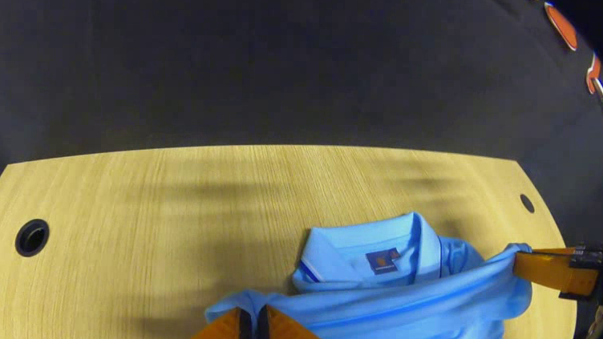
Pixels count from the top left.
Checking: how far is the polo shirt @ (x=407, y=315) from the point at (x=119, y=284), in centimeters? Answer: 26.9 cm or so.
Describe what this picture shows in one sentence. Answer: Orange-tipped grippers are holding a light blue collared shirt over a pale wooden table with a dark floor beyond it.
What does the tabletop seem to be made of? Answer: Light-coloured wood
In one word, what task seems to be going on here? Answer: Folding
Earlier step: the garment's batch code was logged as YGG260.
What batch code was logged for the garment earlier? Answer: YGG260
